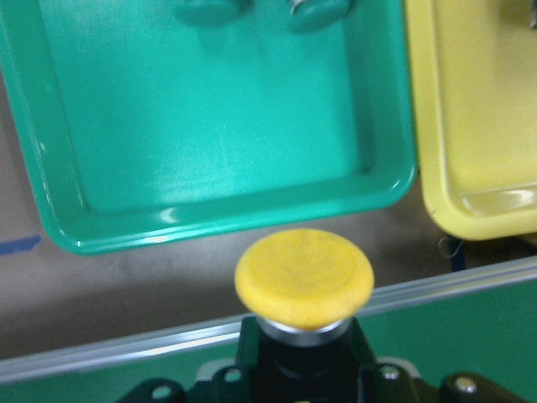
1. With focus locked on the green button @ column 314, row 14, does the yellow-capped button @ column 304, row 279 sit behind the focus or in front of the focus?
in front of the focus
2. A time-of-flight sensor at the camera times light round trips. Which gives the longer round trip: the yellow-capped button @ column 304, row 279 or the green button @ column 314, row 14?
the green button
